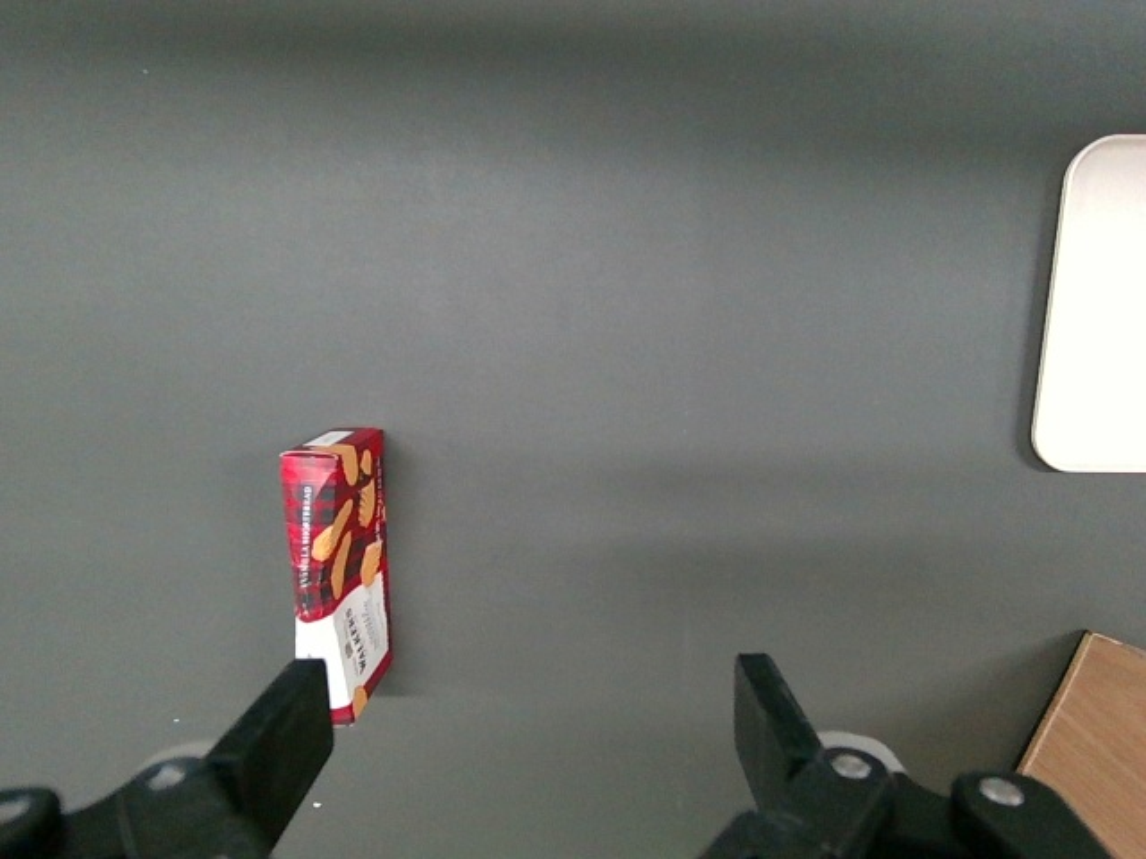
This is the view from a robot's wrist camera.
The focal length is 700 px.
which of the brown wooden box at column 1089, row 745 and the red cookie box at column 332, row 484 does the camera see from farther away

the brown wooden box

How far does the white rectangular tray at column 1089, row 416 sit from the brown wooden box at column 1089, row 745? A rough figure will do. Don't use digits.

two hundred sixty-four millimetres

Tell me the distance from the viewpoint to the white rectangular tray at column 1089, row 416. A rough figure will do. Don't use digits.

five hundred sixty-two millimetres

